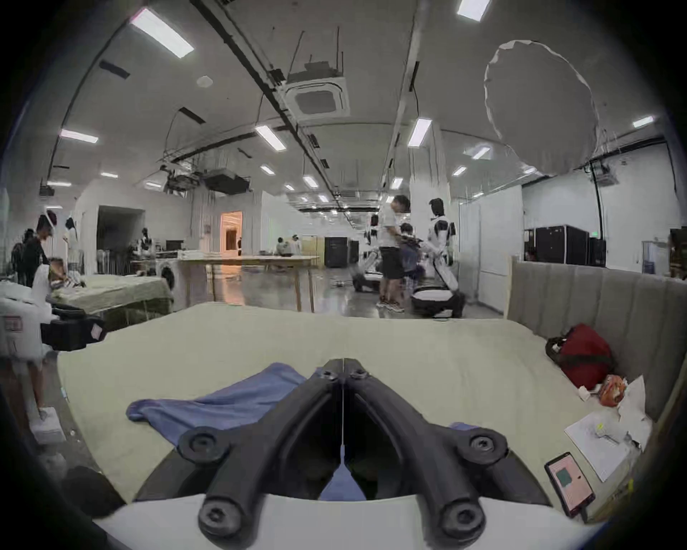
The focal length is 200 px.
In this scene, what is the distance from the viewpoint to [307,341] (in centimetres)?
77.9

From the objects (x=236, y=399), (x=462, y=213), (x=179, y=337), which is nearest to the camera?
(x=236, y=399)

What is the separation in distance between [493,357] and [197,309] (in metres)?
1.566

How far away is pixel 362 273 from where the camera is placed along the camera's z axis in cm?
392.6

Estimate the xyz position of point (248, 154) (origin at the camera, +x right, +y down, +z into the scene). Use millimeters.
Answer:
(-4072, -5151, 7062)

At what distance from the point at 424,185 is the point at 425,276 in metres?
3.631

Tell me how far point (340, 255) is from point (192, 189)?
6.755 metres

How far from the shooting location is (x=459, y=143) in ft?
18.123

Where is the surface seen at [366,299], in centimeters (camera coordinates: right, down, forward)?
(39.6, 41.1, 345.9)

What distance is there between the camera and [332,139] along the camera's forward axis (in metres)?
6.367

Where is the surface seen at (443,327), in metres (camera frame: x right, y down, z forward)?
(0.505, 0.263, 0.922)

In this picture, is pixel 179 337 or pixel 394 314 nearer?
pixel 179 337

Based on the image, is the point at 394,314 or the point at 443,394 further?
the point at 394,314

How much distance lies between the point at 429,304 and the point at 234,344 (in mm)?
2197

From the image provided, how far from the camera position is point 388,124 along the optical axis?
535.0cm

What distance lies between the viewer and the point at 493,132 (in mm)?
4416

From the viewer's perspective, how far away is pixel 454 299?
2.242 m

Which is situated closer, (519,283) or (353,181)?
(519,283)

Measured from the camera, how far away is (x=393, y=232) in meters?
2.624

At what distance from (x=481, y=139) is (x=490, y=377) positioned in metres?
8.286

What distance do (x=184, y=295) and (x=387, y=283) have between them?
9.270 feet

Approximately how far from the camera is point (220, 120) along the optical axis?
4.148 metres

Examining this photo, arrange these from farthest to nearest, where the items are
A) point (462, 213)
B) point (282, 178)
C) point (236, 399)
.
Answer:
point (282, 178), point (462, 213), point (236, 399)
